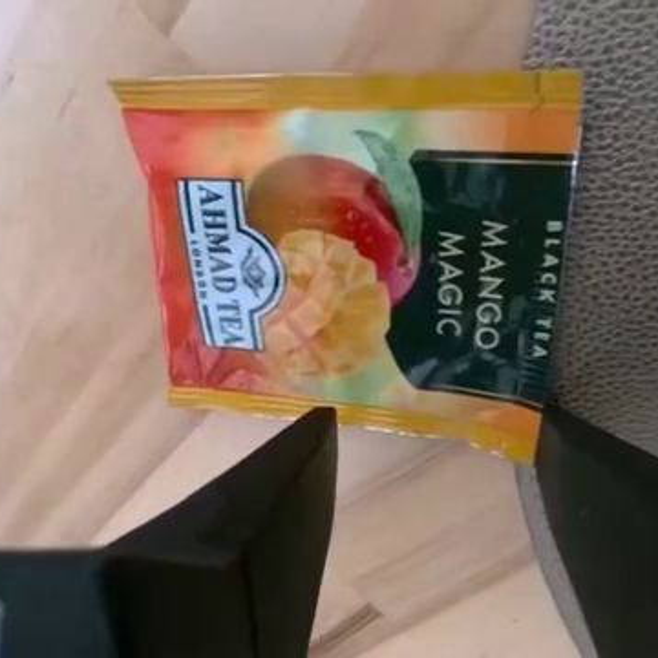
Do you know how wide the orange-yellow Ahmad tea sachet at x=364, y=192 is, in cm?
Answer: 7.3 cm.
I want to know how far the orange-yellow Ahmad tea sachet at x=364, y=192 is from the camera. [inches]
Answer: 3.7 in.
